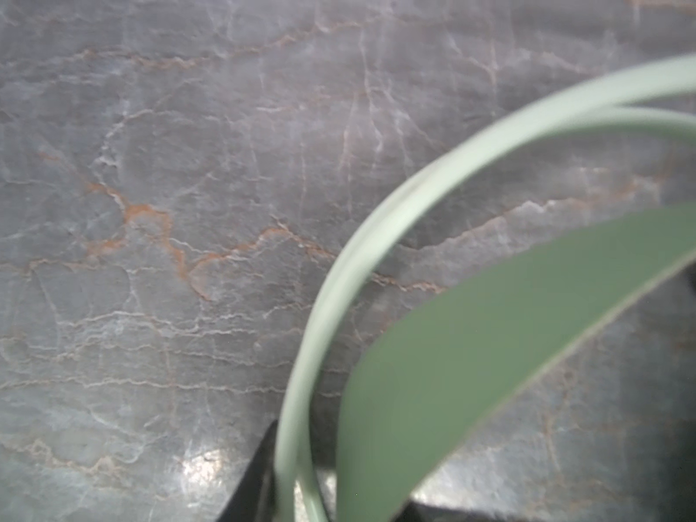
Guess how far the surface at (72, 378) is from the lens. 92 mm.
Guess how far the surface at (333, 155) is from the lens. 104 mm.
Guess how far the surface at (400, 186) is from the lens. 106 mm.
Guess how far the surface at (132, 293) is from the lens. 95 mm.
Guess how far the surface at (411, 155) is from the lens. 107 mm.
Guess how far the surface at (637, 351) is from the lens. 115 mm.
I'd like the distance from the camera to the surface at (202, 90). 99 mm.
